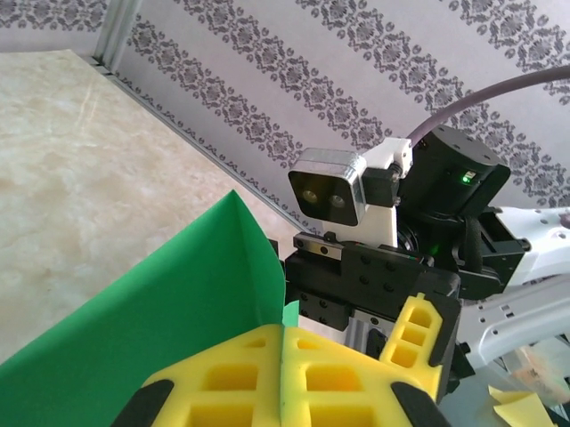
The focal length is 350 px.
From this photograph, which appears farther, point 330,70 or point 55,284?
point 330,70

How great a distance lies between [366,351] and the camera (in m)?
0.560

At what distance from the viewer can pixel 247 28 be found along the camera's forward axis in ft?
2.150

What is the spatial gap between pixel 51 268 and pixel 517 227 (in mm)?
446

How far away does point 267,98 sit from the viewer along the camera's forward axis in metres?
0.699

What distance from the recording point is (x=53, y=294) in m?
0.344

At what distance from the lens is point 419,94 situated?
62.3 cm

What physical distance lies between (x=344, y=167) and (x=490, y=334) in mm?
354

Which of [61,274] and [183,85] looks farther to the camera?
[183,85]

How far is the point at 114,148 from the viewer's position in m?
0.542

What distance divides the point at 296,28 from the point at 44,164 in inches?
18.51

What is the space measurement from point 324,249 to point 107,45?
28.38 inches

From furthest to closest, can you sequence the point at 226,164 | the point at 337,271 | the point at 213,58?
1. the point at 226,164
2. the point at 213,58
3. the point at 337,271

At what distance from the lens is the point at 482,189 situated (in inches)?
9.67

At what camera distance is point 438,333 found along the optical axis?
15.8 centimetres

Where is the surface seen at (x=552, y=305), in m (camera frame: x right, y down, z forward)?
(0.304, 0.099, 0.385)

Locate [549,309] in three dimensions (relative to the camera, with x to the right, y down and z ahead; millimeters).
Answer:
(301, 103, 386)
